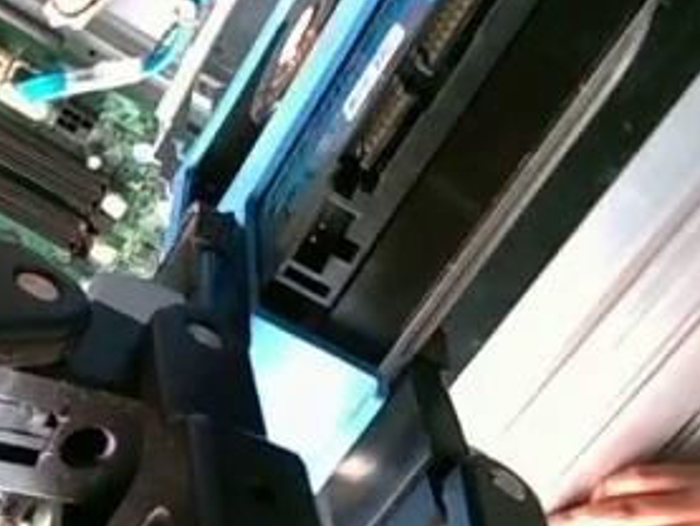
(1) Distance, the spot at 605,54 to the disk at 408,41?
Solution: 24 millimeters.
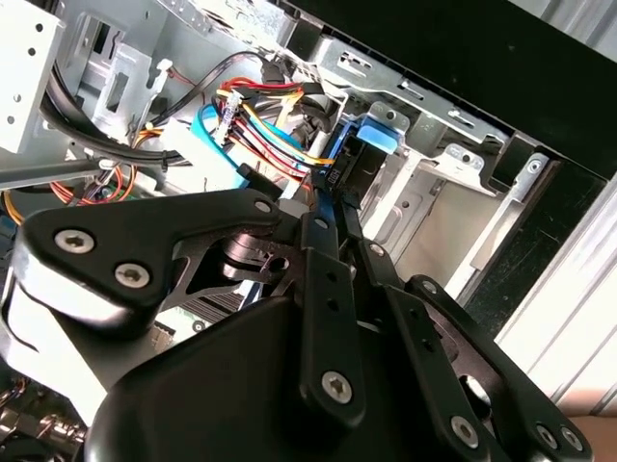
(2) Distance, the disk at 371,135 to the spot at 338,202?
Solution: 34 millimeters.
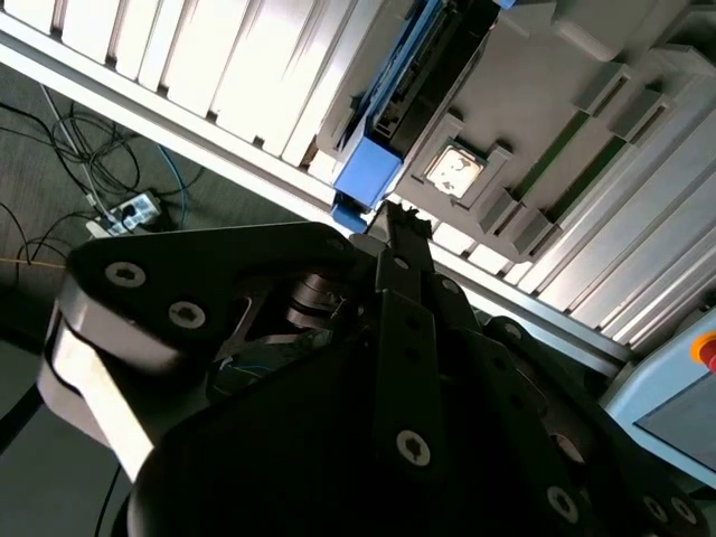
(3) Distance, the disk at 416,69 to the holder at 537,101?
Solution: 183 millimeters.
